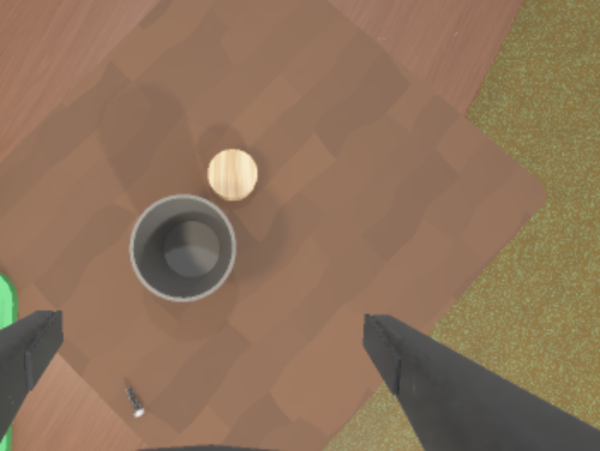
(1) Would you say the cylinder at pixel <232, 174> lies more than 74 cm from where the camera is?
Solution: nope
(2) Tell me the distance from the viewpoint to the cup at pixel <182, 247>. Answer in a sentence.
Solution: The image puts the cup at pixel <182, 247> at a depth of 51.3 cm.
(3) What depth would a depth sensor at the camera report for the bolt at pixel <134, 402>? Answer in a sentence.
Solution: The camera is separated from the bolt at pixel <134, 402> by 49.6 cm.
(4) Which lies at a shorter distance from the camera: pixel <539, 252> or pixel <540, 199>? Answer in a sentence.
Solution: Comparing pixel <539, 252> and pixel <540, 199>, the smaller distance from the camera belongs to pixel <540, 199>.
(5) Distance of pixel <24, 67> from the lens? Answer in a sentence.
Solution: From the viewpoint of this photo, pixel <24, 67> is 50.7 cm away.
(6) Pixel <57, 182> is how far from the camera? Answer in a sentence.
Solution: The depth of pixel <57, 182> is 50.4 cm.
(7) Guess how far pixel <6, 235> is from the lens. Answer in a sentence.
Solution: Measured from the camera, pixel <6, 235> is 49.5 cm away.
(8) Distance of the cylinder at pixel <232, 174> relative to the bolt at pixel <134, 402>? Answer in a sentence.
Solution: The real-world distance between the bolt at pixel <134, 402> and the cylinder at pixel <232, 174> is approximately 23.7 cm.
